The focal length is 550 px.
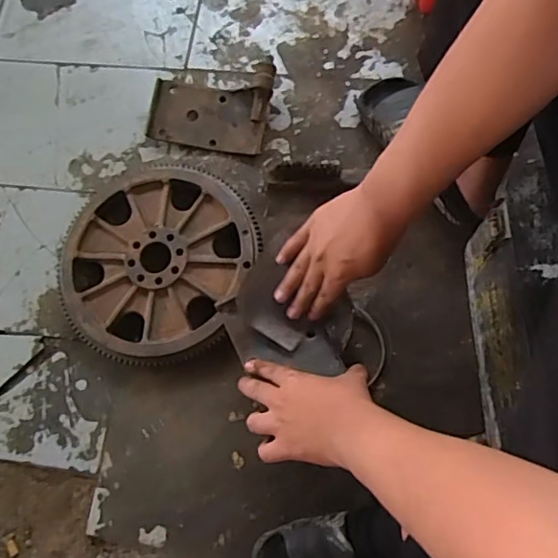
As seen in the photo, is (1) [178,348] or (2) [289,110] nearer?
(1) [178,348]

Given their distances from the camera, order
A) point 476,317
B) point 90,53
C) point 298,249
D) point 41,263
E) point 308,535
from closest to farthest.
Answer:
point 298,249, point 308,535, point 476,317, point 41,263, point 90,53

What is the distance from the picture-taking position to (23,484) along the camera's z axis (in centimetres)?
78.2

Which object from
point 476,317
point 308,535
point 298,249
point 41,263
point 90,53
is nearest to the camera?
point 298,249

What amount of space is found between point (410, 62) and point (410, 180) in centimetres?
51.3

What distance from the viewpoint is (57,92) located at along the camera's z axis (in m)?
0.97

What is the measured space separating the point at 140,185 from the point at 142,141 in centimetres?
11.4

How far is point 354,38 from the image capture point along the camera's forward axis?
964 mm

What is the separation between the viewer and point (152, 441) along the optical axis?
0.79 m

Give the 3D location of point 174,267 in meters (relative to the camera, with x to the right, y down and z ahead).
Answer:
(-0.154, -0.016, 0.823)

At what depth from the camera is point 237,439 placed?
788 millimetres

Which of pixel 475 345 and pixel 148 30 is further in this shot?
pixel 148 30

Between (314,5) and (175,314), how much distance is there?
1.990ft

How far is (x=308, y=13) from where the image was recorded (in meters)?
0.98

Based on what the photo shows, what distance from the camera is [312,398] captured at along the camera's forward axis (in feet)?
1.79

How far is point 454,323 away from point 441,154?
1.267ft

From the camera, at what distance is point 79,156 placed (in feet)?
3.04

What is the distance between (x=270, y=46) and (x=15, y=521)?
2.788 ft

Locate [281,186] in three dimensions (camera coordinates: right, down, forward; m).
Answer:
(0.004, -0.147, 0.879)

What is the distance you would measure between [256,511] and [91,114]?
69.7cm

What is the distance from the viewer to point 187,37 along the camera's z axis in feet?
3.23

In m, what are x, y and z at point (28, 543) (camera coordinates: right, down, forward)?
(-0.347, 0.365, 0.767)

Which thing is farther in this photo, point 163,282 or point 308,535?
point 163,282
